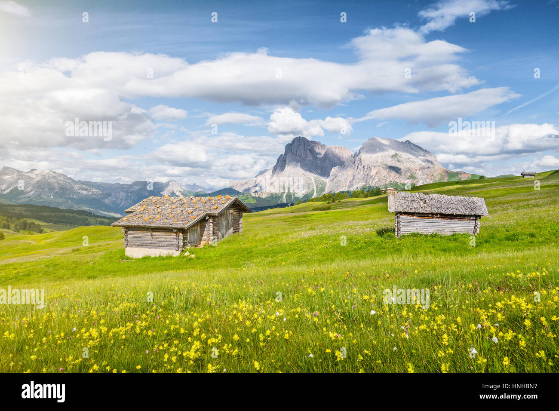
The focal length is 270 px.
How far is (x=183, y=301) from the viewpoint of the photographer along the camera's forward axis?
6129mm

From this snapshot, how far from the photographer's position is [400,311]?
469 centimetres

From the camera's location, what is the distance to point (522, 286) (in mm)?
5867

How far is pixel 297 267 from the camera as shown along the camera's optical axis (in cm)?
1529

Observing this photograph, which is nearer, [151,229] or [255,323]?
[255,323]

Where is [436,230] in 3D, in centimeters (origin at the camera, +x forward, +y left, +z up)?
(2989, -1709, -273)

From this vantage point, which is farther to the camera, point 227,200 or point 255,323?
point 227,200

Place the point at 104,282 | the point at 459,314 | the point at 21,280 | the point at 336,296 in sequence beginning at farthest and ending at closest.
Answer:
the point at 21,280
the point at 104,282
the point at 336,296
the point at 459,314

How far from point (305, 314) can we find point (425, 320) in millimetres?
1789

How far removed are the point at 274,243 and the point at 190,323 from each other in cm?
2866

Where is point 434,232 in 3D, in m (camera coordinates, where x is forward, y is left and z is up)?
(29.78, -16.75, -2.91)

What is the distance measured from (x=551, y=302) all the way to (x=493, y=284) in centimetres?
261

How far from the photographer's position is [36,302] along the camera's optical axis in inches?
276

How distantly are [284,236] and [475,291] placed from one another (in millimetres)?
32658

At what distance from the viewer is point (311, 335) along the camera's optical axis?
381cm

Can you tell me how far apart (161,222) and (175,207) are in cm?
443

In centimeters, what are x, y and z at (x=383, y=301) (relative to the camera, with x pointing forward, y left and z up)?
(502, -190, -175)

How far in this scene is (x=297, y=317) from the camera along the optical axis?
4660 mm

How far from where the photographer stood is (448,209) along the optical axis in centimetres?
2977

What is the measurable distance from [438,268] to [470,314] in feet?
18.9

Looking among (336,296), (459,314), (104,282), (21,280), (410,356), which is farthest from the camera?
(21,280)

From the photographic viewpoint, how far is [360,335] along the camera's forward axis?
3.90 m

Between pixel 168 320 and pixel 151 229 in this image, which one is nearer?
pixel 168 320
